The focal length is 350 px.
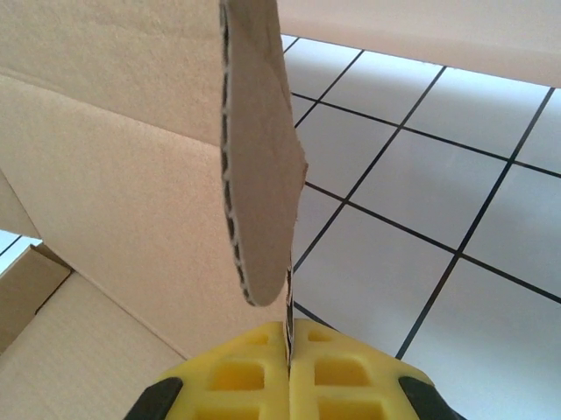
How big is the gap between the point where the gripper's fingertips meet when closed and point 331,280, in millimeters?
184

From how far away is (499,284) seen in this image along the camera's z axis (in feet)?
0.783

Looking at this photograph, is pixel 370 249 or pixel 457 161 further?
pixel 457 161

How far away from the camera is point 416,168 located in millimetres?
307

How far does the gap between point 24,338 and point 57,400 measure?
0.255 feet

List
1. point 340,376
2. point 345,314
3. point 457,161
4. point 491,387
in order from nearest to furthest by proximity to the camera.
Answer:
1. point 340,376
2. point 491,387
3. point 345,314
4. point 457,161

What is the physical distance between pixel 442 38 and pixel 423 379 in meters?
0.395

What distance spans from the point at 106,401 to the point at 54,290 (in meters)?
0.132

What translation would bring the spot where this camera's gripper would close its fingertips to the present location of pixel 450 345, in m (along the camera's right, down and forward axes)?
(0.111, 0.053, 0.133)

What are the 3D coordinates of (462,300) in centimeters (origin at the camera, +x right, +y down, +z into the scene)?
(12.7, 6.1, 24.0)

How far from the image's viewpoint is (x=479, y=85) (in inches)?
13.40

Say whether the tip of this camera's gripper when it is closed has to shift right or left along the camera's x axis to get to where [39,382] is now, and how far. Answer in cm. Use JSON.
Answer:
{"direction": "left", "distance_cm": 20.1}

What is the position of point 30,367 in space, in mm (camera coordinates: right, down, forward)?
(-214, 132, 294)

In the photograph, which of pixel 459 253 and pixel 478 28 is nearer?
pixel 459 253

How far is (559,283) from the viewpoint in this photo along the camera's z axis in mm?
230

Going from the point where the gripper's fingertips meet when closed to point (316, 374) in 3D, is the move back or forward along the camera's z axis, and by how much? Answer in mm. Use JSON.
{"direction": "back", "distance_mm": 24}

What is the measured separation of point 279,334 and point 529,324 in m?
0.218

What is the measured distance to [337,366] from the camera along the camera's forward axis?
70 mm

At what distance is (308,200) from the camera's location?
318 millimetres

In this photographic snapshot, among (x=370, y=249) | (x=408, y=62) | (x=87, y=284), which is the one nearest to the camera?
(x=370, y=249)

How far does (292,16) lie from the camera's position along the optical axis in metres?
0.461

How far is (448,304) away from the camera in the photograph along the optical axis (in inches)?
9.47

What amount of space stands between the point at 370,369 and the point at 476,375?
0.642 feet

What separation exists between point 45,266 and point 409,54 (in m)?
0.439

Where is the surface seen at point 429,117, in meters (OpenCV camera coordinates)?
(0.146, -0.093, 0.335)

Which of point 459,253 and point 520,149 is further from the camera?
point 520,149

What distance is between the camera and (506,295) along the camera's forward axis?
234 mm
